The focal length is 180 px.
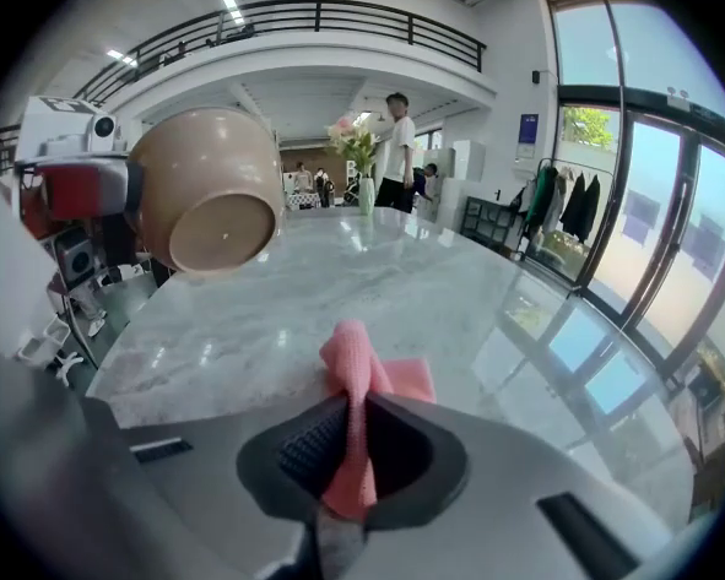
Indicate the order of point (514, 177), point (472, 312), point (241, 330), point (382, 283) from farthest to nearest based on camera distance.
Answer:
point (514, 177), point (382, 283), point (472, 312), point (241, 330)

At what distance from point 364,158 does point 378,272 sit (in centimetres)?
47.5

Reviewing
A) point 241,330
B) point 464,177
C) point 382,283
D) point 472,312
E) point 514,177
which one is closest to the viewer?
point 241,330

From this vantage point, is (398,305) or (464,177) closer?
(398,305)

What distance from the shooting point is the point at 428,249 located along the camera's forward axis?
0.368 m

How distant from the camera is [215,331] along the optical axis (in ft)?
0.543

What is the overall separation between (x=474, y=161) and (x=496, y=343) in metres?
3.722

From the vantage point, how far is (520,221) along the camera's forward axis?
84.06 inches

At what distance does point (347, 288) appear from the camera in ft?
0.782

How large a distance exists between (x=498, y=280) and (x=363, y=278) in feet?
0.736

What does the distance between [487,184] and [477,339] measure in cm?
367.5

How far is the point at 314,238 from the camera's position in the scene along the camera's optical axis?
0.421 meters

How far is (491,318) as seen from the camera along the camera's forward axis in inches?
7.48

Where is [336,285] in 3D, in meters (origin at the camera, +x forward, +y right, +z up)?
(0.245, -0.034, 0.007)

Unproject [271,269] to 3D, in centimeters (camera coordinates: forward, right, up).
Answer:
(28.7, -14.9, 3.5)

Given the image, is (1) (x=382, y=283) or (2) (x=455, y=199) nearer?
(1) (x=382, y=283)

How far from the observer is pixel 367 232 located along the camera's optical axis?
46.2 cm

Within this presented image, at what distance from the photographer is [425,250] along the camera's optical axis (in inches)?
14.20

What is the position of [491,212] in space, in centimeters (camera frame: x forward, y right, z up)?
(253.5, 206.3, 126.5)

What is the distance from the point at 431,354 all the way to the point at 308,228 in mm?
470

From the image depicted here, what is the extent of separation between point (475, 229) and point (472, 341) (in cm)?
366.1

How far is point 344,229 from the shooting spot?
1.588ft

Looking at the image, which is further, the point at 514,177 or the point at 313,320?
the point at 514,177
